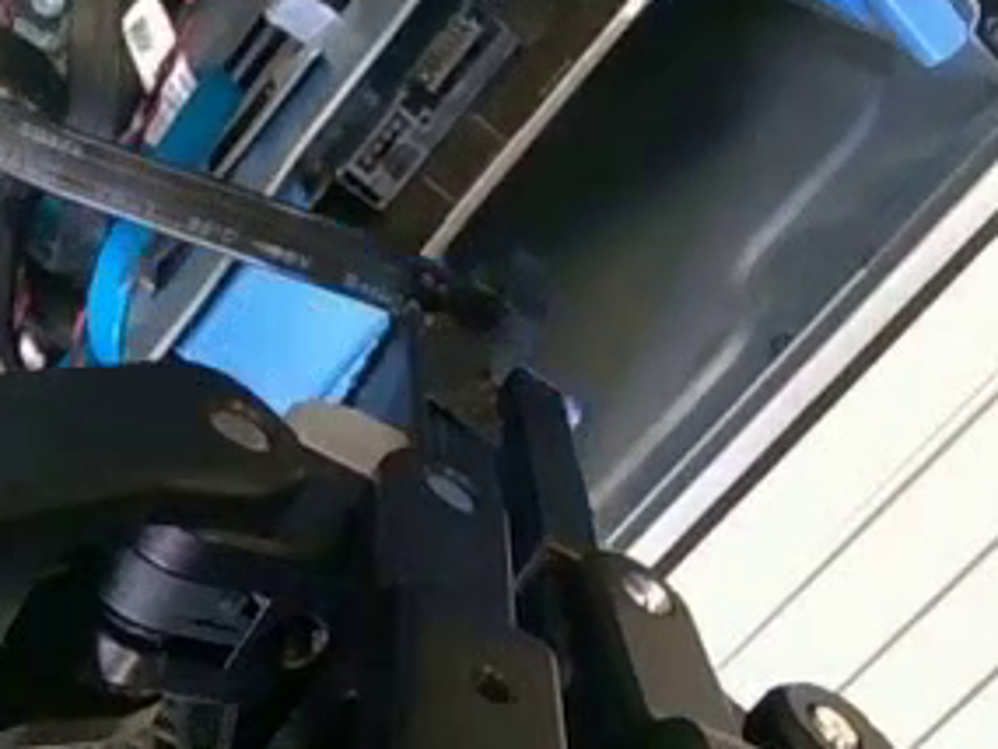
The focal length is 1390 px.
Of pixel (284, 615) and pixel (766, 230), pixel (284, 615) is higher.
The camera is 32.8 cm above the tabletop.
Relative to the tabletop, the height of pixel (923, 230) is 16.2 cm.
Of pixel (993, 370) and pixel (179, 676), pixel (179, 676) is higher.
